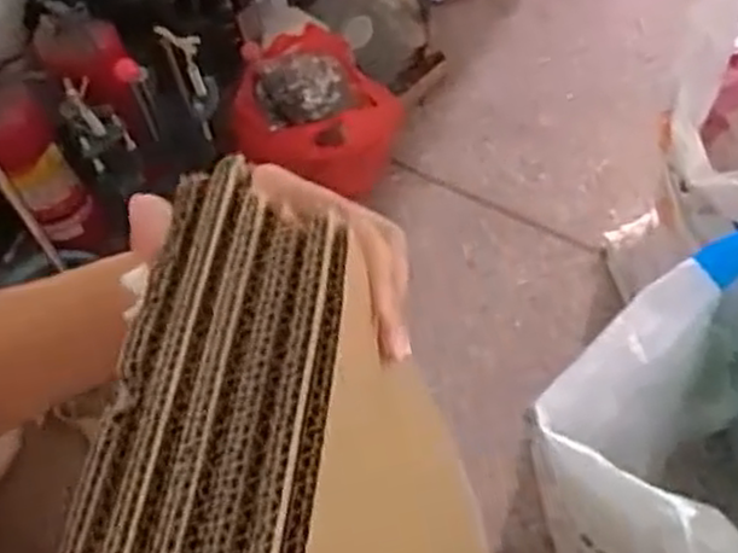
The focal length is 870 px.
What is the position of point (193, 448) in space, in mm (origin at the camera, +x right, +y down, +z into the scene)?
(-50, 49, 259)

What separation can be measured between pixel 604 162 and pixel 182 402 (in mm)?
1576

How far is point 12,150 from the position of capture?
53.75 inches

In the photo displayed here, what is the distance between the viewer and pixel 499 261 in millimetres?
1673

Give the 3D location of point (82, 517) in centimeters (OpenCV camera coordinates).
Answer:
(-8.0, 6.7, 25.4)

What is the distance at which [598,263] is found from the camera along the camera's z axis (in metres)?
1.60

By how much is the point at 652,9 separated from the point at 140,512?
1998 mm

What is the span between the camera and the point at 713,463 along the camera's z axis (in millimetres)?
1338

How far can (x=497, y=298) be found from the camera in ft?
5.44

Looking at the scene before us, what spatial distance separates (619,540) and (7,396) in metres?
0.60

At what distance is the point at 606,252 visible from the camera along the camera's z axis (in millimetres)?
1609

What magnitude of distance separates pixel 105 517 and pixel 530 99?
179.2 cm

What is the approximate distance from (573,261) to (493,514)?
0.48 meters

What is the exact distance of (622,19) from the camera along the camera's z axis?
197.2 centimetres

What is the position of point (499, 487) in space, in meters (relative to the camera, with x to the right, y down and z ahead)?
(0.226, 0.357, 1.513)

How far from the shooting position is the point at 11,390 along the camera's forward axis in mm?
401

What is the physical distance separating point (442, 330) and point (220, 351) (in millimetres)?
1421

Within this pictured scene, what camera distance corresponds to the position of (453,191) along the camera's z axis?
173.9 cm
